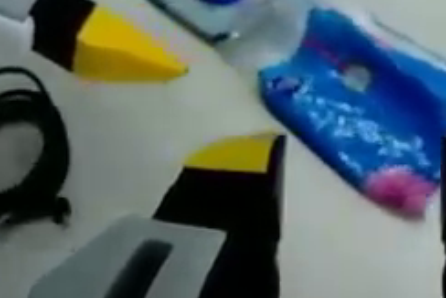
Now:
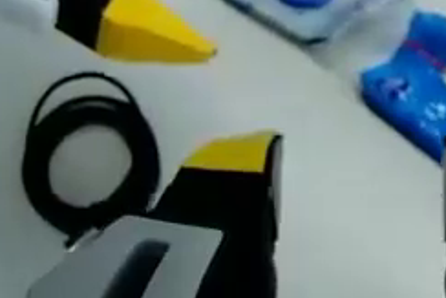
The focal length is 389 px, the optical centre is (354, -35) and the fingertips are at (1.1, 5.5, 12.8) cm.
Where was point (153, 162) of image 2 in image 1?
[64, 150]
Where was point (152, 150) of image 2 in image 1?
[63, 139]
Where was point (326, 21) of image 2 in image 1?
[232, 17]
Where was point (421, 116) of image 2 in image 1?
[318, 115]
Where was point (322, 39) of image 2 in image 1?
[226, 35]
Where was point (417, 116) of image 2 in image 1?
[313, 115]
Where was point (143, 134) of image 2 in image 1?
[55, 124]
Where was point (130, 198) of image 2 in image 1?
[41, 183]
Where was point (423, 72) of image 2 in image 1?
[321, 71]
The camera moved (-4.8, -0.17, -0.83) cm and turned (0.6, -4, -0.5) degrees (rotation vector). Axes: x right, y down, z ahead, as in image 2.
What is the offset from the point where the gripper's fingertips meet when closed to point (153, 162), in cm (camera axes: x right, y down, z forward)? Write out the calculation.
Match in image 1: (64, 150)
Lens distortion: too large to triangulate
Depth ≈ 17.8 cm
Right of the camera ≈ -11.4 cm
Down from the camera ≈ 11.2 cm
From the fingertips = (right, down, depth) − fingertips = (-11.4, 11.2, 17.8) − (1.1, 5.5, 12.8) = (-12.5, 5.7, 5.0) cm
Between the fingers? no
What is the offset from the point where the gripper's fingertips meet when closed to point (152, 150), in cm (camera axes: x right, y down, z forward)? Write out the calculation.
Match in image 1: (63, 139)
Lens distortion: too large to triangulate
Depth ≈ 18.4 cm
Right of the camera ≈ -11.7 cm
Down from the camera ≈ 10.7 cm
From the fingertips = (right, down, depth) − fingertips = (-11.7, 10.7, 18.4) − (1.1, 5.5, 12.8) = (-12.8, 5.2, 5.6) cm
Between the fingers? no
